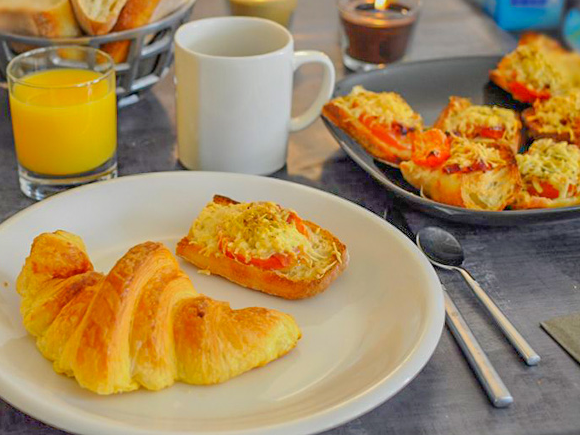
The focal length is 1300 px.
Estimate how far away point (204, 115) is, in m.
0.899
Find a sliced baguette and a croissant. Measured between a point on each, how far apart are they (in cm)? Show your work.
Sliced baguette: pixel (265, 277), depth ≈ 76.8 cm
Croissant: pixel (138, 319), depth ≈ 70.4 cm
Difference across the image ≈ 7.6 cm
Depth difference = 76.8 - 70.4 = 6.4 cm
Total distance = sqrt(difference across the image^2 + depth difference^2) = sqrt(7.6^2 + 6.4^2) = 9.9 cm
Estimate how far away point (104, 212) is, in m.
0.846
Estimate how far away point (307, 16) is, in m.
1.246
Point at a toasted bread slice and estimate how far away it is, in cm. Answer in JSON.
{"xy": [263, 247], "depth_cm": 77.7}
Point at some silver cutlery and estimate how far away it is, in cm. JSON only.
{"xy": [461, 331], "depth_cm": 74.6}
